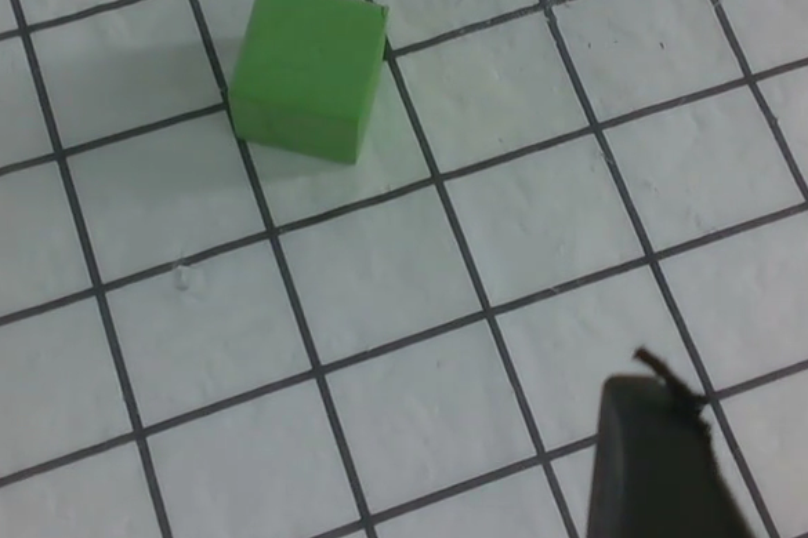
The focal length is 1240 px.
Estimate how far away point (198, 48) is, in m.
0.35
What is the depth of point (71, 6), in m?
0.36
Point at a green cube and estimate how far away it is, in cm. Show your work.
Pixel: (305, 71)
Opposite edges: (236, 54), (377, 89)
Span in pixels = √((377 − 236)² + (89 − 54)²) = 145 px
Physical span ≈ 3.7 cm
Depth = focal length × physical span / span in pixels = 1240 × 3.7 / 145 = 31.6 cm
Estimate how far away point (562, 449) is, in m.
0.32
